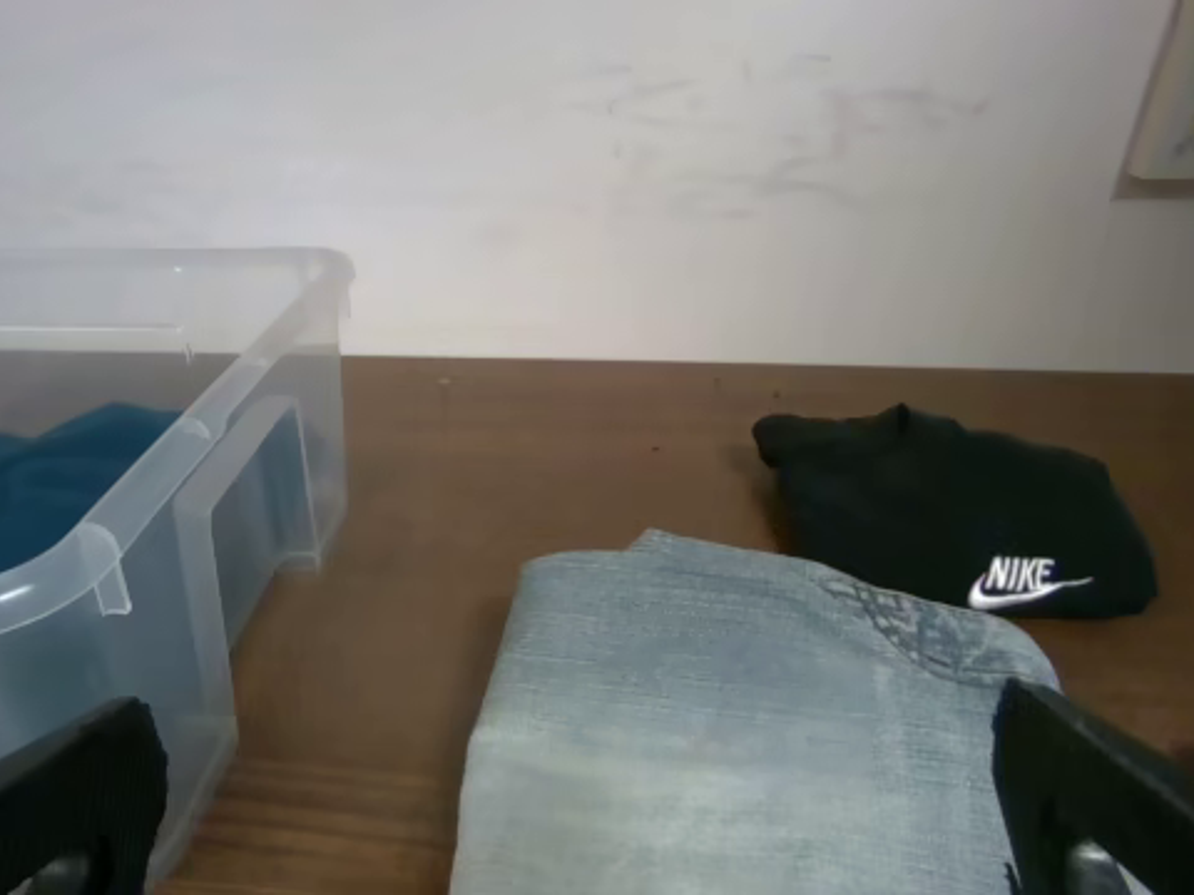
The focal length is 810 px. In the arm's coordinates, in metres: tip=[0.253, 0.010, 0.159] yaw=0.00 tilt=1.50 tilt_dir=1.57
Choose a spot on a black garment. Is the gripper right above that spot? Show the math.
Black garment: pixel (976, 520)
Spot straight below the gripper: below the picture
Gap right in the picture ≈ 0.202 m
Gap up in the picture ≈ 0.253 m
Picture right, in the arm's axes = (cos(yaw), sin(yaw)) = (cos(0.00), sin(0.00)) = (1.000, 0.000)
Picture up, in the arm's axes = (-sin(yaw), cos(yaw)) = (0.000, 1.000)
Move = gap right × picture right + gap up × picture up = 0.202 × (1.000, 0.000) + 0.253 × (0.000, 1.000) = (0.202, 0.253) m
Target = tip + move = (0.253, 0.010) + (0.202, 0.253) = (0.455, 0.263) m
Distance to move = √(0.202² + 0.253²) = 0.324 m
Lined up (within 0.02 m)? 0.324 ≥ 0.02, so no
